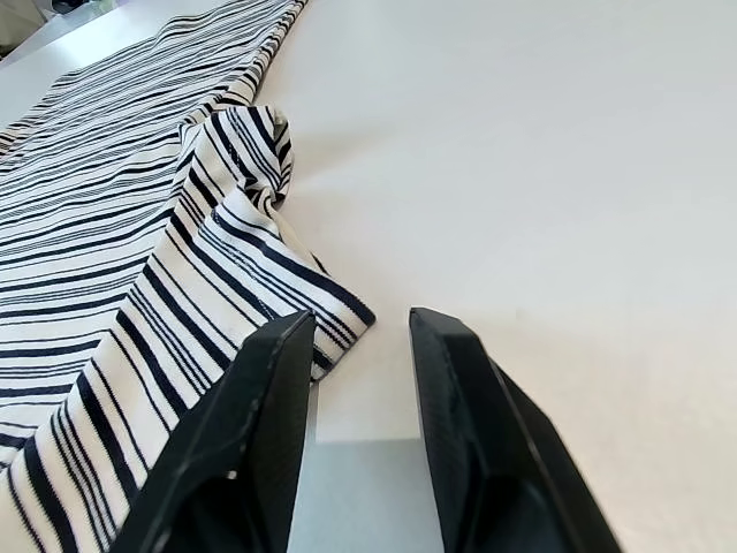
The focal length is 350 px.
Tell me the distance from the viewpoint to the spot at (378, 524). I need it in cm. 7.4
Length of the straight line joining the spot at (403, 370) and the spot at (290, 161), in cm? 10.0
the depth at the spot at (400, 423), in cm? 8.5
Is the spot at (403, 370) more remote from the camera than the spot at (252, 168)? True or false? False.
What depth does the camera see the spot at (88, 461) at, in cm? 9.6
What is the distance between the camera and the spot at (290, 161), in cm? 14.4
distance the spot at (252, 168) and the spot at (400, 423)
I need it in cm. 11.6
